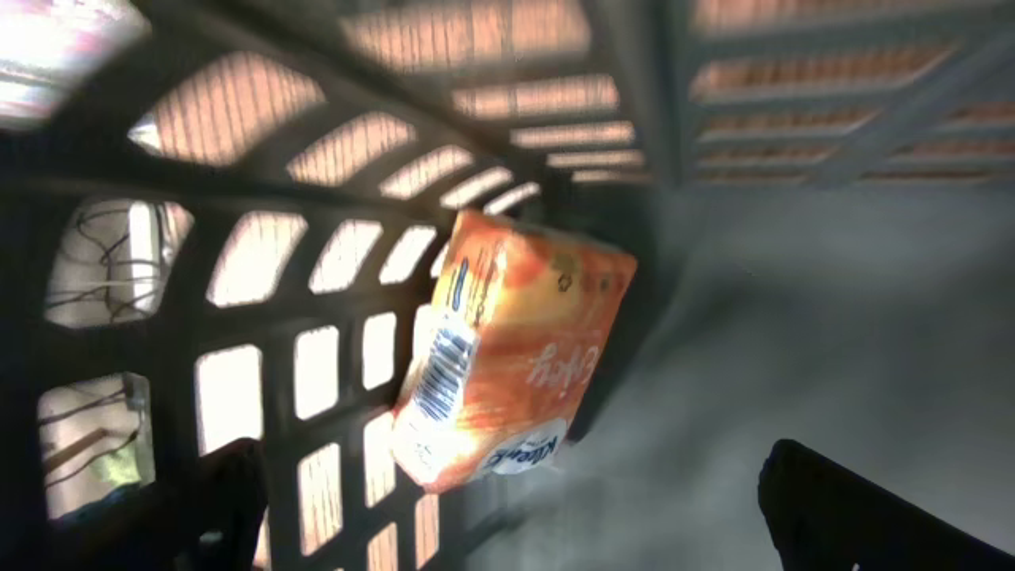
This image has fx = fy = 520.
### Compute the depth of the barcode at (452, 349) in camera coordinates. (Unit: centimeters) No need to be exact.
about 13 centimeters

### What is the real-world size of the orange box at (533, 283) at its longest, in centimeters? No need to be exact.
about 7 centimeters

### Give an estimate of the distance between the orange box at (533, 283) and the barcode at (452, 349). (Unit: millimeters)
about 28 millimeters

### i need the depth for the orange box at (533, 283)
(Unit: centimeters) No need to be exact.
about 13 centimeters

